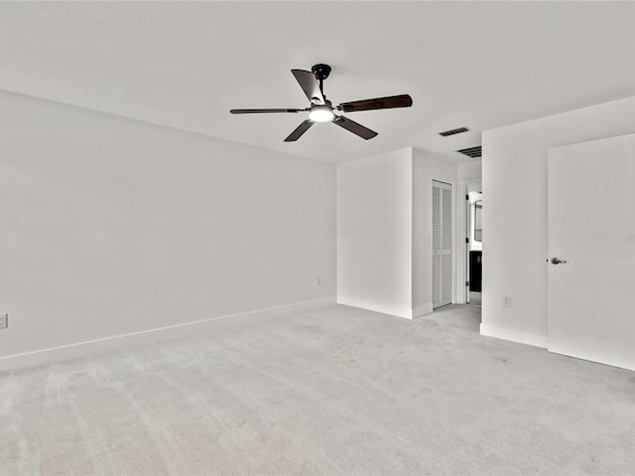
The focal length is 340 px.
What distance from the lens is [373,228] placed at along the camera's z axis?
16.8ft

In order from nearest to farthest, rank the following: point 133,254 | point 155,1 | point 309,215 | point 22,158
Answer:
point 155,1, point 22,158, point 133,254, point 309,215

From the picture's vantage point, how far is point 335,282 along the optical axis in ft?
18.6

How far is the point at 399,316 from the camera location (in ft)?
15.4

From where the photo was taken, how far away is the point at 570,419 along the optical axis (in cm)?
212

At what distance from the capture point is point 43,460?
168cm

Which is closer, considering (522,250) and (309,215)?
(522,250)

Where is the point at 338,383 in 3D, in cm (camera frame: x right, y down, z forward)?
(16, 112, 260)

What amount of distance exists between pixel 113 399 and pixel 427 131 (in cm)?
390

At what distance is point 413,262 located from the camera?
15.2 ft

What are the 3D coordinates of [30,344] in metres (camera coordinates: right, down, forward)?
(-2.53, 0.94, 2.90)

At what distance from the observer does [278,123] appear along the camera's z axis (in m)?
3.59

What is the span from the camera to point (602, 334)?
308 centimetres

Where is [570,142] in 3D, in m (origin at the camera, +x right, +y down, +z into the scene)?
(2.45, -0.93, 3.34)

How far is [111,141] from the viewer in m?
3.32

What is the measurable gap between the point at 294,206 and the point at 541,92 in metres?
3.19

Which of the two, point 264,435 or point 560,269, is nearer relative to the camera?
point 264,435

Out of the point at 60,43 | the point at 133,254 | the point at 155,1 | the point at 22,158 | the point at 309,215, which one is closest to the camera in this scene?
the point at 155,1

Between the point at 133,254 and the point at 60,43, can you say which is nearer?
the point at 60,43

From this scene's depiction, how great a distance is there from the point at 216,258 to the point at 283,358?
1.63m

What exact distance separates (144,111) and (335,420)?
10.5ft

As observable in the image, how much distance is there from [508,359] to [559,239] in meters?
1.26

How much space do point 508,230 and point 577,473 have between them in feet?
8.37
